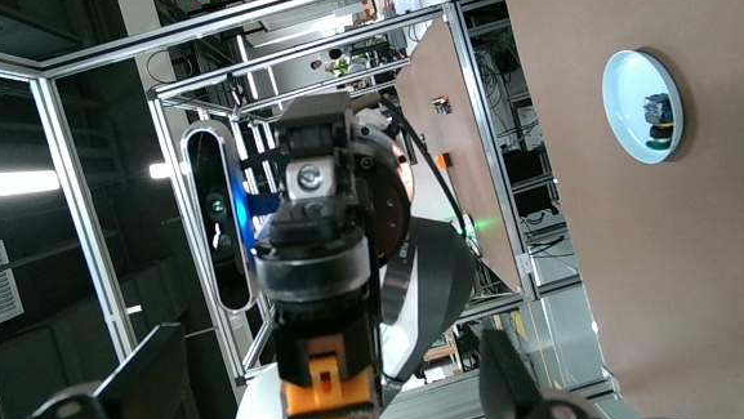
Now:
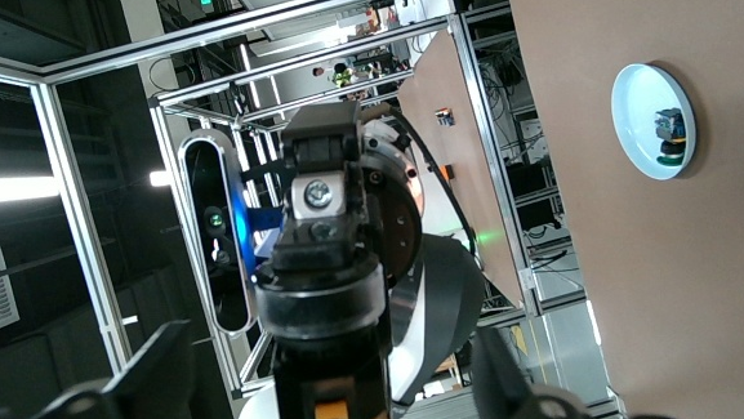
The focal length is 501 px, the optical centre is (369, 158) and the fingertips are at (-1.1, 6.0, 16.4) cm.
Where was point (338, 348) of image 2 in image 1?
[328, 310]
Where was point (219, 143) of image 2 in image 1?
[219, 133]
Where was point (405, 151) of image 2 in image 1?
[395, 138]
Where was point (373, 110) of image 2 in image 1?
[365, 99]
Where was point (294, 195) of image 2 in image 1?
[289, 178]
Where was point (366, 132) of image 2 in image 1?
[359, 120]
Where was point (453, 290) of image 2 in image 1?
[444, 270]
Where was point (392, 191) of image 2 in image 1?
[382, 175]
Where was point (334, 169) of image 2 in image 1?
[324, 154]
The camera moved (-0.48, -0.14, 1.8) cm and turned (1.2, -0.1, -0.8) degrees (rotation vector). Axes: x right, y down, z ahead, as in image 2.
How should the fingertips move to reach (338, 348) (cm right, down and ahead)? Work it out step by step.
Same point in image 1: (328, 310)
Lens distortion: small
Corrected for the turn = (328, 310) rotated by (-1.2, 0.1, 0.8) degrees = (326, 321)
Disparity in y = 321 - 348 = -27 px
Pixels from centre = 321 - 158 = 163 px
Depth = (focal length × move down - pixels from centre × move ahead) / disparity = (501 × (-0.14) - 163 × 1.8) / (-27) = (-70.14 - 293.4) / (-27) = -363.54 / (-27) = 13.5 cm
Right of the camera = (x - centre x) × depth / focal length = (338 - 369) × 13.5 / 501 = -0.8 cm
Down from the camera = (y - centre y) × depth / focal length = (348 - 158) × 13.5 / 501 = 5.1 cm
Offset = (right, down, depth) - fingertips = (-0.8, 5.1, 13.5) - (-1.1, 6.0, 16.4) = (0.3, -0.9, -2.9) cm
Between the fingers? maybe
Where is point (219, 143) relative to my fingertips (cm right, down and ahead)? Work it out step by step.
Same point in image 1: (219, 133)
Lens distortion: small
Corrected for the turn = (219, 133) rotated by (-1.2, 0.1, 0.8) degrees = (220, 141)
Disparity in y = 141 - 143 = -2 px, too small to triangulate
Depth by eye ≈ 27.1 cm
Right of the camera = (x - centre x) × depth / focal length = (219 - 369) × 27.1 / 501 = -8.1 cm
Down from the camera = (y - centre y) × depth / focal length = (143 - 158) × 27.1 / 501 = -0.8 cm
Offset = (right, down, depth) - fingertips = (-8.1, -0.8, 27.1) - (-1.1, 6.0, 16.4) = (-7.0, -6.8, 10.7) cm
Between the fingers? no
